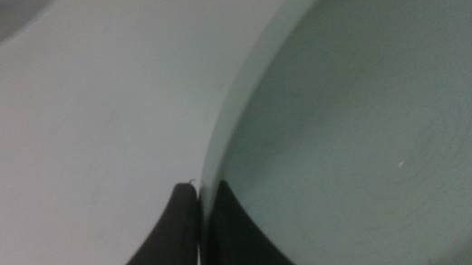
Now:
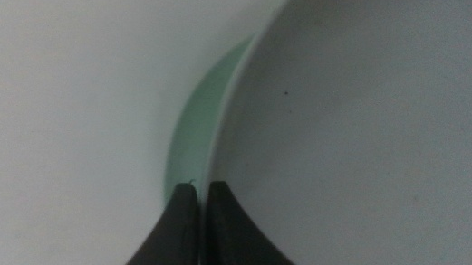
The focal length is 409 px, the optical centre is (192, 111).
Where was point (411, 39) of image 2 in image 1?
out of view
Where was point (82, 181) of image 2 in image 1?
[143, 45]
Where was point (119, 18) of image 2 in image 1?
out of view
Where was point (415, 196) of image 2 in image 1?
out of view
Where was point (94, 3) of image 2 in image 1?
out of view
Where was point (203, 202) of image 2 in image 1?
on the gripper
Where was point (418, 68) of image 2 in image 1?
out of view
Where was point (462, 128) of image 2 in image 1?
out of view
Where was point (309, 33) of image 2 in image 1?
out of view
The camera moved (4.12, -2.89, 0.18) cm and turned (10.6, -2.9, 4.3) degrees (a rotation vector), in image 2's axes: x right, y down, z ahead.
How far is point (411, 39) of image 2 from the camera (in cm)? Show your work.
Same point in image 1: out of view, so can't triangulate
Depth by eye ≈ 16.1 cm
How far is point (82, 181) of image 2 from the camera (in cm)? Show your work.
Same point in image 1: (143, 45)
Lens distortion: small
Corrected for the turn = (143, 45) rotated by (-10.6, 2.9, -4.3) degrees = (162, 124)
Parallax in x = 162 - 82 = 80 px
Pixels from centre = 162 - 192 = -30 px
Depth = (focal length * move right - pixels from centre * move ahead) / parallax = (409 * 4.12 - (-30) * 0.18) / 80 = (1685.08 - (-5.4)) / 80 = 1690.48 / 80 = 21.1 cm
